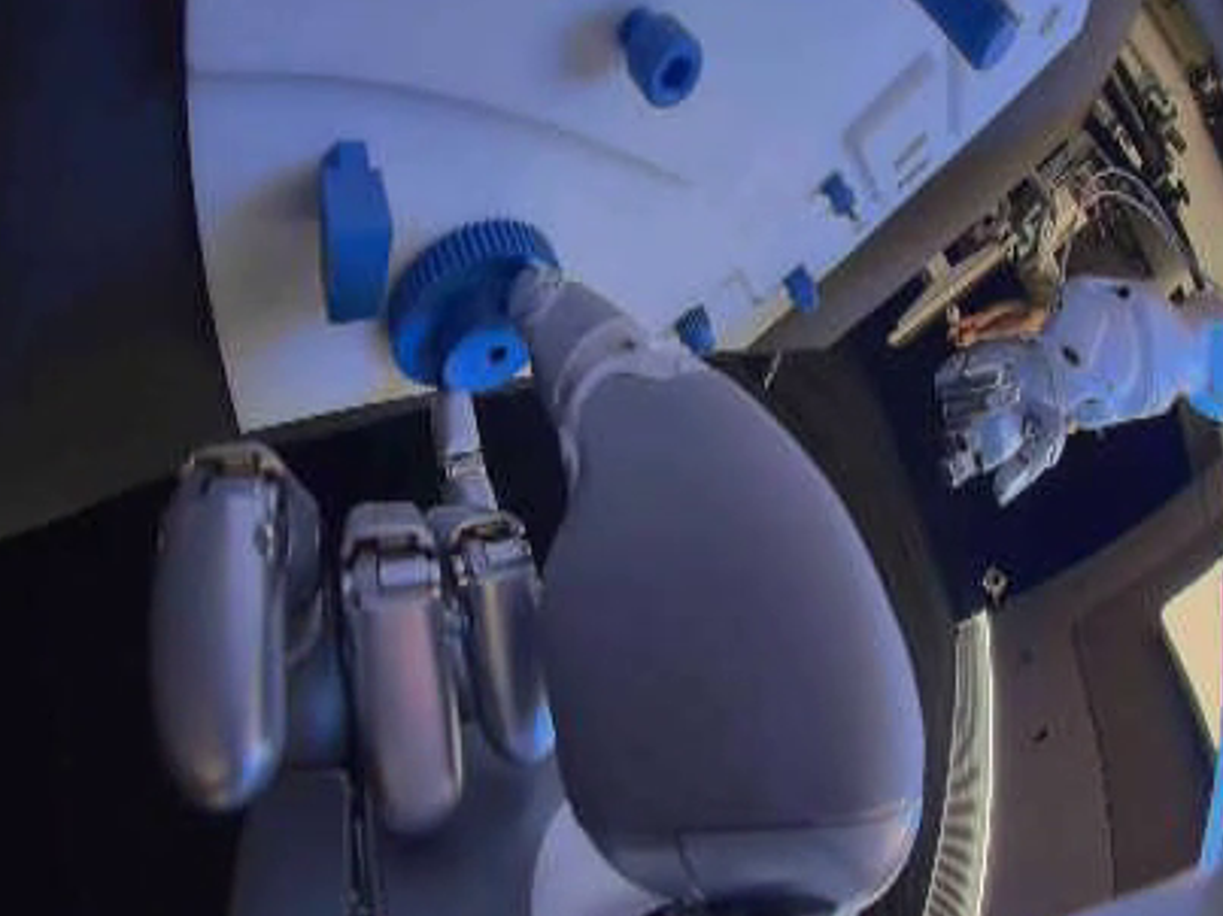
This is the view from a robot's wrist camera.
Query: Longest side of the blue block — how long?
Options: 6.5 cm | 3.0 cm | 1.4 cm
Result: 3.0 cm
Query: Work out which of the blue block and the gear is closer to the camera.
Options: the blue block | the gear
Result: the blue block
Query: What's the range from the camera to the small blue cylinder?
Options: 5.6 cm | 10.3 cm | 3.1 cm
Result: 5.6 cm
